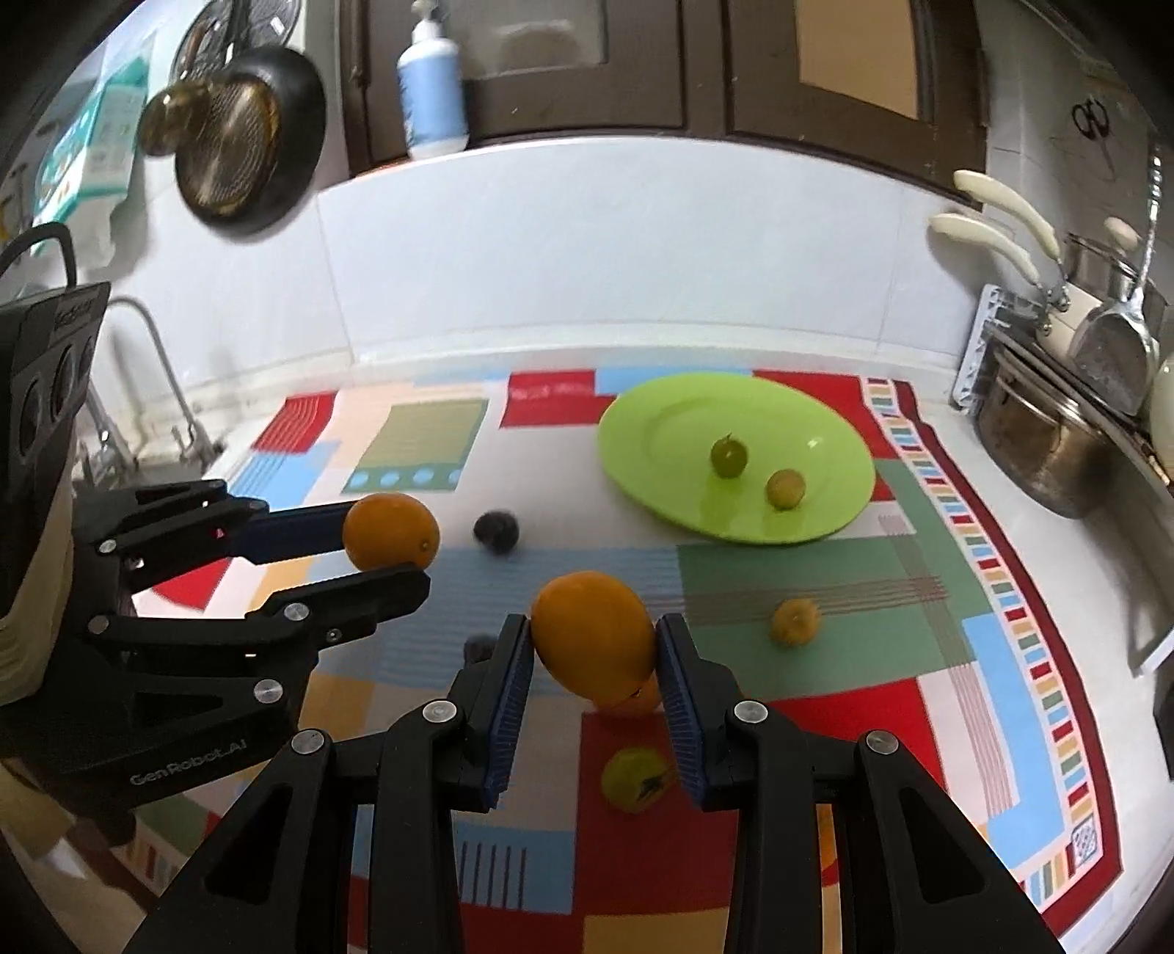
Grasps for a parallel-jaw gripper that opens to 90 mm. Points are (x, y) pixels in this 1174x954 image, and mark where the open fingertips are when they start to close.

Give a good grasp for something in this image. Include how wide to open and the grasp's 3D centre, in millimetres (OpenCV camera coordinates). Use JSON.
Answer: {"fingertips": [[580, 775], [689, 792]], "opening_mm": 48, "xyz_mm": [18, 121, 168]}

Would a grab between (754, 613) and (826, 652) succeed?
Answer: Yes

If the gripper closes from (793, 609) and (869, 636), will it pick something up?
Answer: No

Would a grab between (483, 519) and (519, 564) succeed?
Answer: Yes

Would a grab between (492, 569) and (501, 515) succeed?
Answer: Yes

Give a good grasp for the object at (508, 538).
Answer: [[463, 542], [534, 539]]

